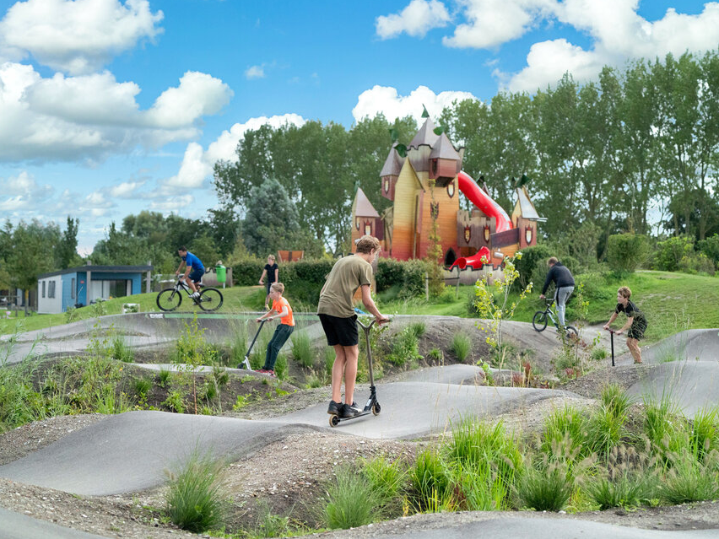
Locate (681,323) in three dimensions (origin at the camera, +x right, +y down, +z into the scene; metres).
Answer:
(7.52, 1.26, 16.31)

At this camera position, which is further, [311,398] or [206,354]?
[206,354]

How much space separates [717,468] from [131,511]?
4510mm

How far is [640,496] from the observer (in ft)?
15.6

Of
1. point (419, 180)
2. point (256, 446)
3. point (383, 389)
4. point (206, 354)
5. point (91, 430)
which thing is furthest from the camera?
point (419, 180)

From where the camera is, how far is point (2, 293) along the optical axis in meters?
63.0

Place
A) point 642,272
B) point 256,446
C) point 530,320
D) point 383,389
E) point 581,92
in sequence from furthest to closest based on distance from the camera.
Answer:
point 581,92, point 642,272, point 530,320, point 383,389, point 256,446

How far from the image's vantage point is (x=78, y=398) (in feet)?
29.2

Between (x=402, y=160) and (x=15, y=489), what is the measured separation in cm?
2886

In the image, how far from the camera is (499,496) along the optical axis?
4.63m

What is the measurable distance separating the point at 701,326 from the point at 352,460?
1447cm

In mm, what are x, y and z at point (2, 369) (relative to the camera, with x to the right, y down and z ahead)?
(-4143, 1169, 8421)

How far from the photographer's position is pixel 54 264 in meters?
62.1

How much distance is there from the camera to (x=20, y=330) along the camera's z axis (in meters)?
8.78

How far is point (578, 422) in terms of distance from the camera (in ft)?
19.9

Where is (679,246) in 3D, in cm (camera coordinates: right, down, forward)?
(1430, -102, 3122)

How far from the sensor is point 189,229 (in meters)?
69.1

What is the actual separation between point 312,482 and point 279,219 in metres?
51.2

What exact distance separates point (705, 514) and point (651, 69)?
41.7 meters

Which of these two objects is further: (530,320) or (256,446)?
(530,320)

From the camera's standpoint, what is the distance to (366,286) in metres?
7.09

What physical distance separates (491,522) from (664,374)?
631cm

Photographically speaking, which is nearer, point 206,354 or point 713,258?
point 206,354
